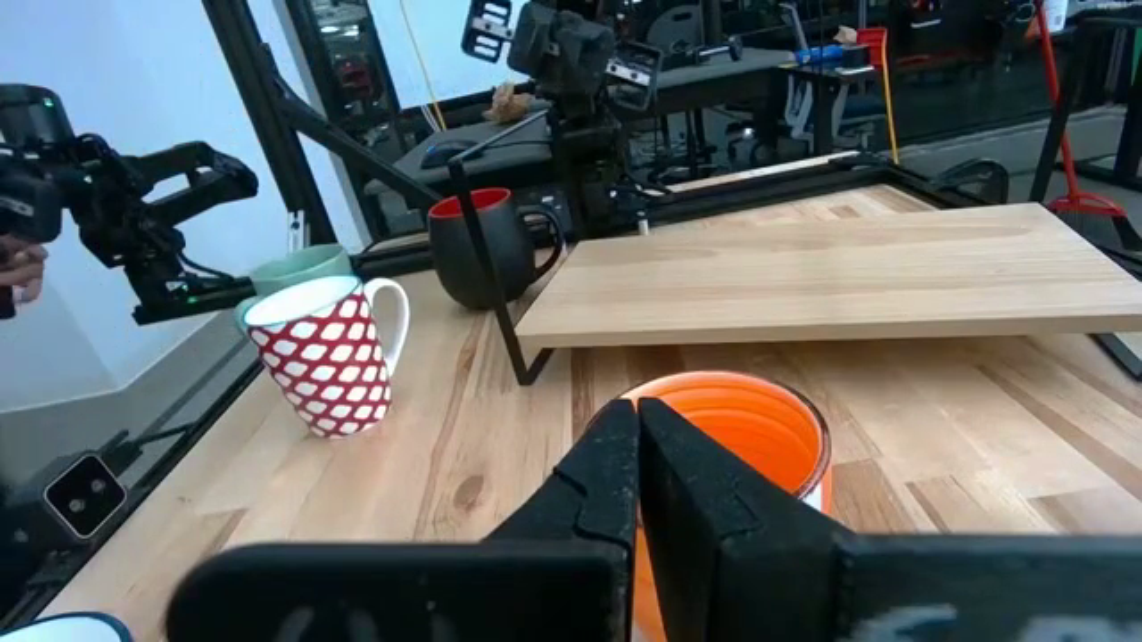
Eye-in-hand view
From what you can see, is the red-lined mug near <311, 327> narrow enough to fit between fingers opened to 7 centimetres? no
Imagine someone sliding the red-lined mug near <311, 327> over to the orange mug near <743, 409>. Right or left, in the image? right
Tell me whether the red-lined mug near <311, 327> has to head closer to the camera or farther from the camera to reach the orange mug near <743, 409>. closer
